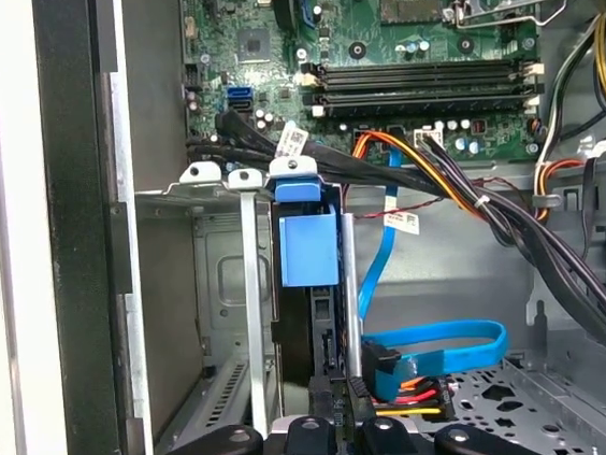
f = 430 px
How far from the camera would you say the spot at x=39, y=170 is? 32.1 cm
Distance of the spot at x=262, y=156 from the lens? 23.9 cm
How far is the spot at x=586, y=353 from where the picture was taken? 25.8 cm
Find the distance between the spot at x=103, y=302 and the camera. 14.4 cm
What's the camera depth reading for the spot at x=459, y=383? 28.6 cm
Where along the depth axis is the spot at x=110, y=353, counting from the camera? 14.4 cm
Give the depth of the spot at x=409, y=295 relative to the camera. 31.6 cm
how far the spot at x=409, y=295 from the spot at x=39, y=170 29.3 cm
